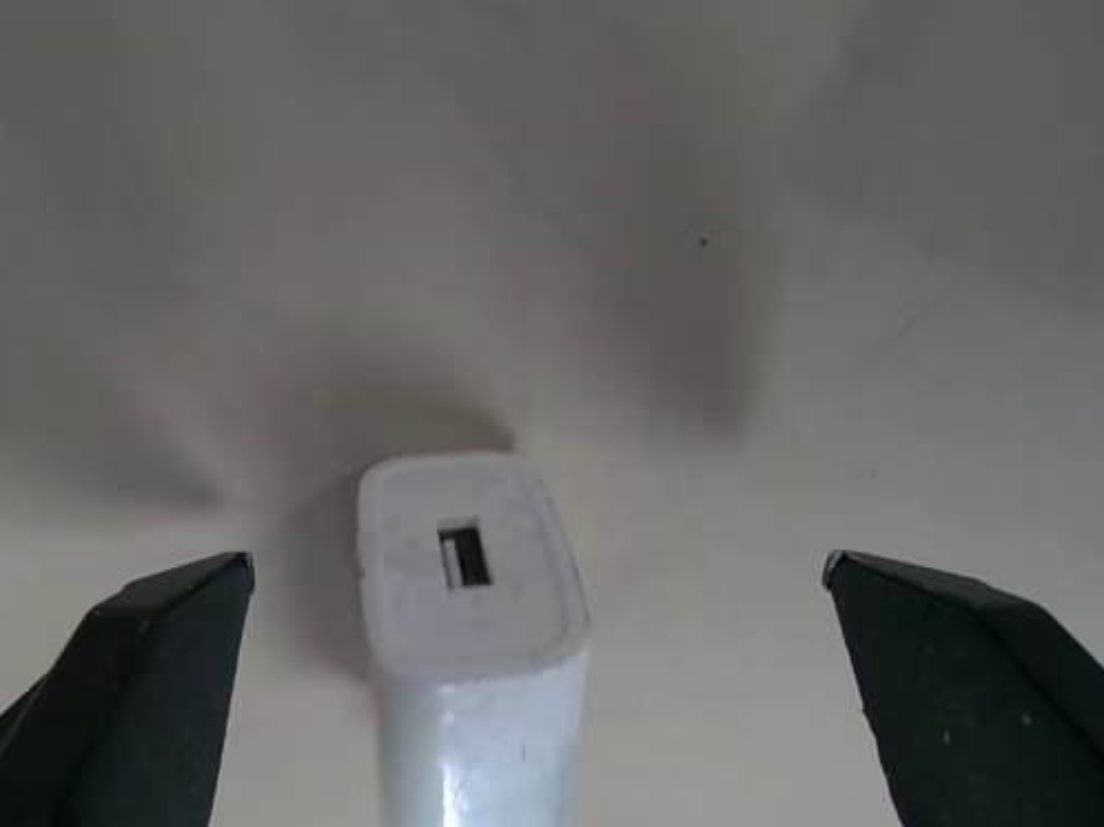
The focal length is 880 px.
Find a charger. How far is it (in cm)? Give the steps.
Position in the image: (473, 672)
Edges: (378, 695), (587, 671)
Size in pixels = sqrt((587 - 378)^2 + (695 - 671)^2) = 210 px
Physical size: about 2.3 cm
Distance from the camera = focal length * physical size / size in pixels = 880 * 2.3 / 210 = 9.6 cm
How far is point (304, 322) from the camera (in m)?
0.099
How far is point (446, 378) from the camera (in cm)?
10.6
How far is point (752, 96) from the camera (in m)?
0.092
